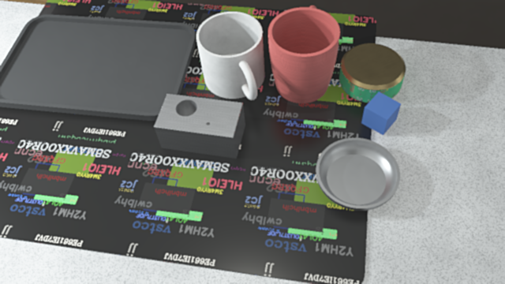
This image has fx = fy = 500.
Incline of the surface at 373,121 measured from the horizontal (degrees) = 90°
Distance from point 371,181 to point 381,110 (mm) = 90 mm
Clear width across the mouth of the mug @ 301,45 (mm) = 80 mm
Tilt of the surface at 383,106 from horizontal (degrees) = 0°
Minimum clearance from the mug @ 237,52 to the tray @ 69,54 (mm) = 27 mm
